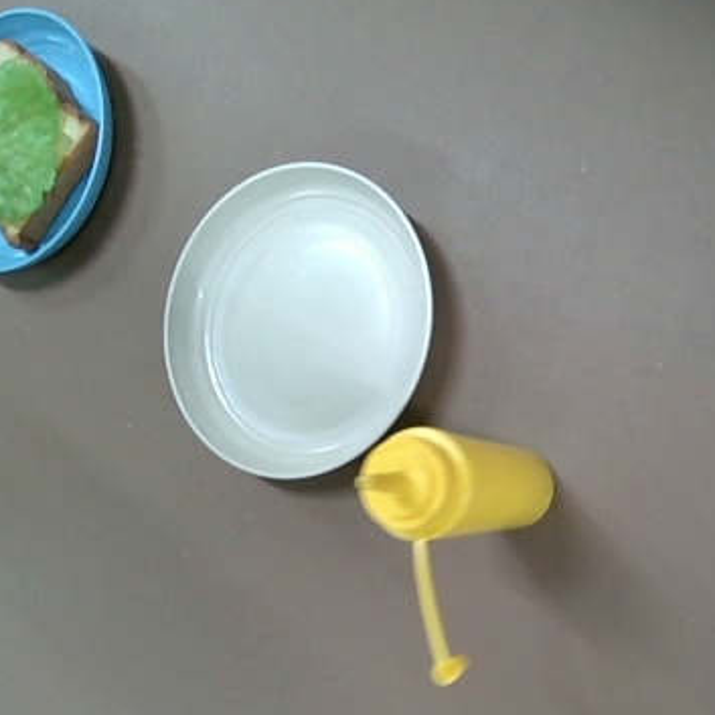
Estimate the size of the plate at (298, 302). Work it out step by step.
Actual size ~ 19.9 cm
Edge pixels: (272, 477), (324, 164)
Size in pixels = sqrt((324 - 272)**2 + (477 - 164)**2) = 317 px
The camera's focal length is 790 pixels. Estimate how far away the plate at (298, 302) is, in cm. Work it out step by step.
Depth = focal length * actual size / size in pixels = 790 * 19.9 / 317 = 49.6 cm
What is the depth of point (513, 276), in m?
0.463
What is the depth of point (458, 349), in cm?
47.5
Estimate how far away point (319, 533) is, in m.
0.508
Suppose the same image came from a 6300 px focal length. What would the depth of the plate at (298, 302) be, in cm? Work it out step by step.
Depth = focal length * actual size / size in pixels = 6300 * 19.9 / 317 = 395.5 cm
